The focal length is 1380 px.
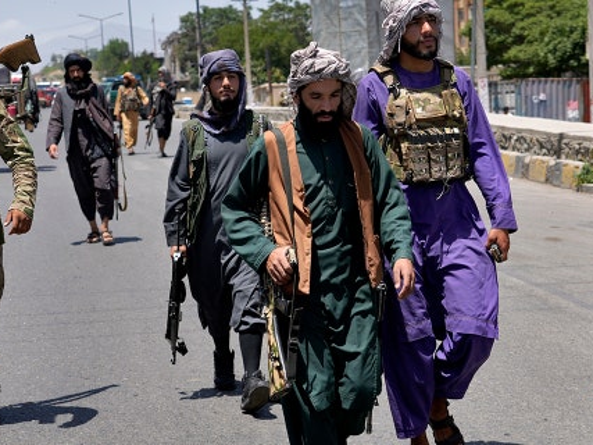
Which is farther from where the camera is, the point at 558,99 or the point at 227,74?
the point at 558,99

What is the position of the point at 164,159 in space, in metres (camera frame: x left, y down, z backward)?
(2.62, -1.25, -27.33)

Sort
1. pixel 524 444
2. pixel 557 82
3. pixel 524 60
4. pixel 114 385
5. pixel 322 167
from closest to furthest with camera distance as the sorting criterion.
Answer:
pixel 322 167 < pixel 524 444 < pixel 114 385 < pixel 557 82 < pixel 524 60

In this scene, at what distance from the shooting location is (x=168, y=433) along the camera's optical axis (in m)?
6.37

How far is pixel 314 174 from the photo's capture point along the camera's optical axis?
15.7 feet

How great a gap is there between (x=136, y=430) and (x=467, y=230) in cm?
196

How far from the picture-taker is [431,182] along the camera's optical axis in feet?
17.9

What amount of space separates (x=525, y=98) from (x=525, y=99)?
0.05 meters

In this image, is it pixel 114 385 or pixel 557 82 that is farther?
pixel 557 82

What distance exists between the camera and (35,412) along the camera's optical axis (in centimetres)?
686

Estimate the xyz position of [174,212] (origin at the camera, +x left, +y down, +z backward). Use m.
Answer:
(0.62, -0.05, -6.97)

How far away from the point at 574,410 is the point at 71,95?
7.46 meters

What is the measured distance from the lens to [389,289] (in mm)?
5082

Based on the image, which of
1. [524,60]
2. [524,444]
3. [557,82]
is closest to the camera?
[524,444]

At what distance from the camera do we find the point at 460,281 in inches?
211

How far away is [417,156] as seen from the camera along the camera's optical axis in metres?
5.48

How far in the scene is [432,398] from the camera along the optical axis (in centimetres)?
535

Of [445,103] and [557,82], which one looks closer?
[445,103]

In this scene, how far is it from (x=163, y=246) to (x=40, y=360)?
5.23 meters

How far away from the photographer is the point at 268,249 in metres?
4.70

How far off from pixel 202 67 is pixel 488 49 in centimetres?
5895

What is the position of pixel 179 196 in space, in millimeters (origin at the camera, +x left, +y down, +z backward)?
(590, -130, -6971)

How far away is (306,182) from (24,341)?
4417mm
